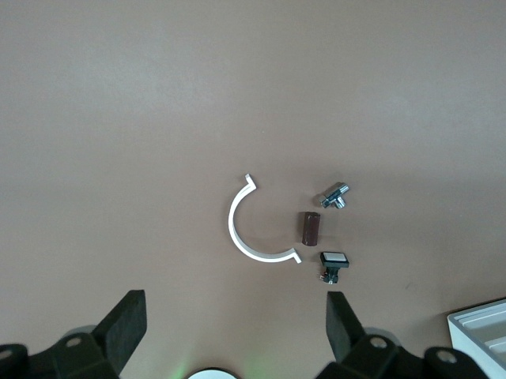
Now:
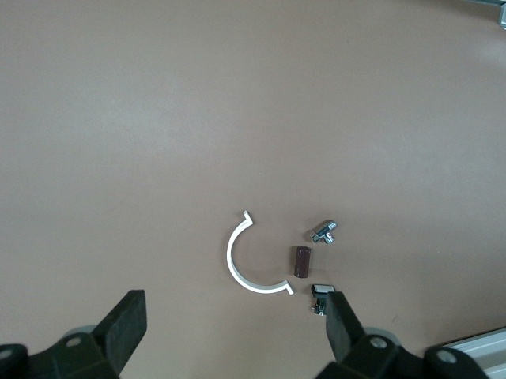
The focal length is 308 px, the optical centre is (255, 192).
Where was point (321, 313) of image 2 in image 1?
[330, 281]
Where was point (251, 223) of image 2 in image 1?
[254, 187]
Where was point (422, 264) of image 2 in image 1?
[441, 229]
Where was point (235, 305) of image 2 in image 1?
[239, 275]
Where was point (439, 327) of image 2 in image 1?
[456, 293]
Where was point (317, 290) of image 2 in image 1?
[327, 258]
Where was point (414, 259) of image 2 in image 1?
[433, 223]
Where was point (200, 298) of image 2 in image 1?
[202, 267]
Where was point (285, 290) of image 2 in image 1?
[292, 258]
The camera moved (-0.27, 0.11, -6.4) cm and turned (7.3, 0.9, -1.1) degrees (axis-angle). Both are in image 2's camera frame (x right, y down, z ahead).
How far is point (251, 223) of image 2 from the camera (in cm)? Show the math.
In image 1: (254, 187)
Lens distortion: small
Without the rotation = (254, 187) rotated by (-7.3, -0.9, 1.1) degrees = (249, 226)
Shift in y = 226 - 223 = 3 px, too small to triangulate
Depth by eye ≈ 62.5 cm
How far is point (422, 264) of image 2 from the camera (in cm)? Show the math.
In image 1: (441, 229)
Lens distortion: small
Without the rotation = (441, 229) rotated by (-7.3, -0.9, 1.1) degrees = (438, 273)
Shift in x = 438 - 422 = 16 px
Pixels from centre = 438 - 255 = 183 px
Depth = (focal length · move right - pixels from centre · move ahead) / shift = (308 · (-0.27) - 183 · (-6.4)) / 16 = (-83.16 - (-1171.2)) / 16 = 1088.04 / 16 = 68.0 cm
